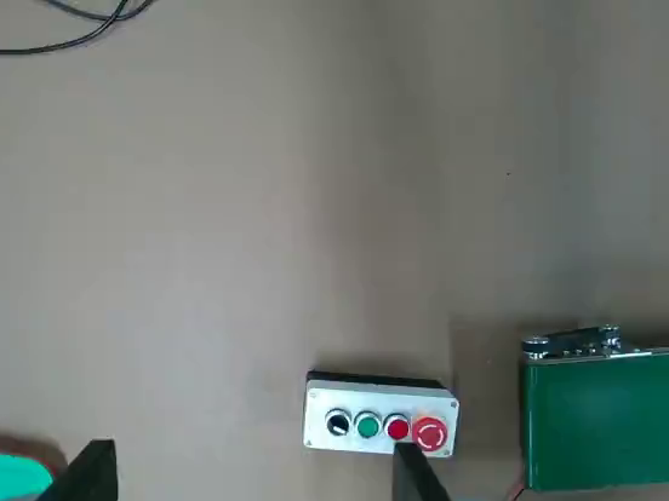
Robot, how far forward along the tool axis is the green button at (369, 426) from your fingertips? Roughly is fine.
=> About 14 inches
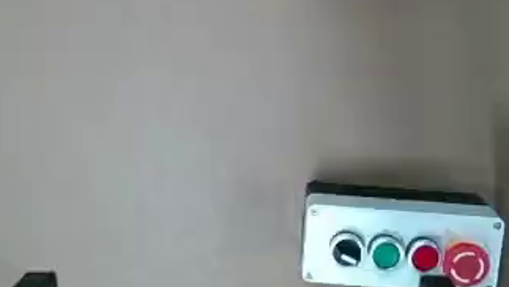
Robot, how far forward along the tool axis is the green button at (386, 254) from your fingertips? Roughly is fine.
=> About 14 inches
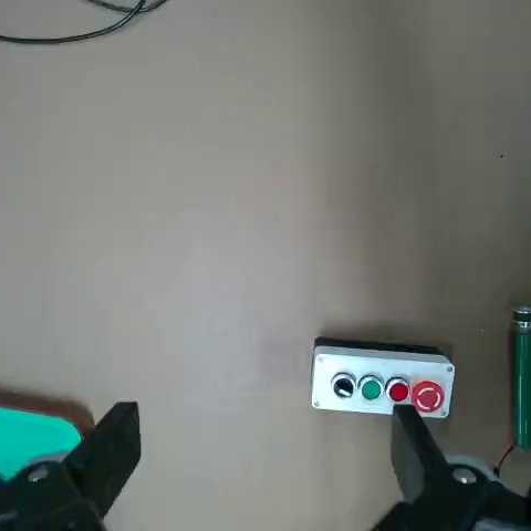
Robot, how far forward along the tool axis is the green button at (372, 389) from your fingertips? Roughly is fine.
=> About 14 inches
